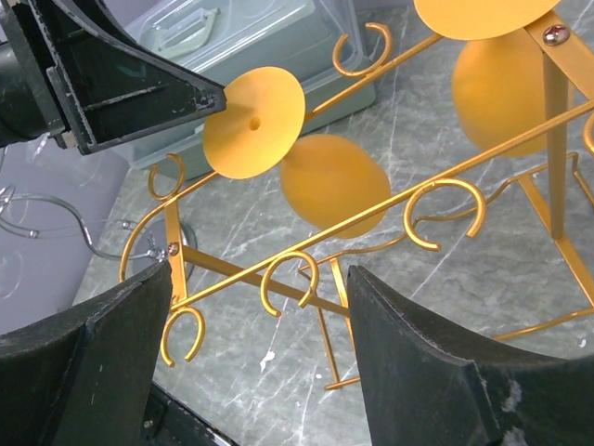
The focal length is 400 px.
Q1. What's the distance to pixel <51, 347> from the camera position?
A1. 7 centimeters

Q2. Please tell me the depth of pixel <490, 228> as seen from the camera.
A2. 49 centimeters

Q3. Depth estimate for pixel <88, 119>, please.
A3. 22 centimeters

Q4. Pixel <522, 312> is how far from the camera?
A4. 44 centimeters

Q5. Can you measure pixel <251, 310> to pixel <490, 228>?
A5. 35 centimeters

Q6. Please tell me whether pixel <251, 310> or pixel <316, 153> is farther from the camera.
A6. pixel <251, 310>

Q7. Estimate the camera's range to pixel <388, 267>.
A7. 53 centimeters

